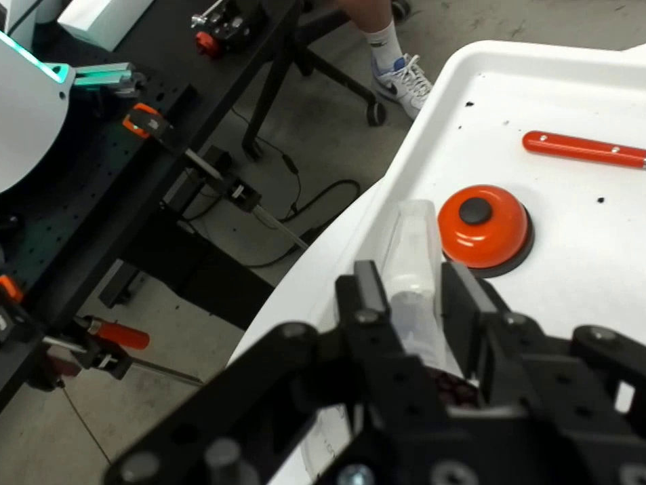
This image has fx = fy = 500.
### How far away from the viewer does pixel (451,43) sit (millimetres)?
1561 mm

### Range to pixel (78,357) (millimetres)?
446 mm

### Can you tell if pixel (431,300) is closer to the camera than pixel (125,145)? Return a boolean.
true

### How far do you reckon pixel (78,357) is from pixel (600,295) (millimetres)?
428 mm

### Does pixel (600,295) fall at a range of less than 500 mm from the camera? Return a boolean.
true

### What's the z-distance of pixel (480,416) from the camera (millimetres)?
98 mm

